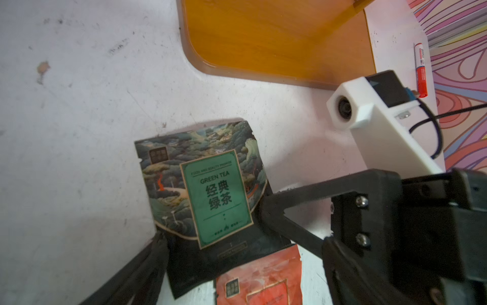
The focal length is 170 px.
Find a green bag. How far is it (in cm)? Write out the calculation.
Pixel: (215, 195)
Edge pixels: (196, 130), (231, 268)
Span in the image = √((231 − 196)² + (268 − 130)²) = 142 px
Real span ≈ 8.9 cm
Depth = focal length × real span ÷ span in the image = 170 × 8.9 ÷ 142 = 10.7 cm
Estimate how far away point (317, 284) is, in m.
0.161
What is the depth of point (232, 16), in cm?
12.8
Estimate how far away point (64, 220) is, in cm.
7.8
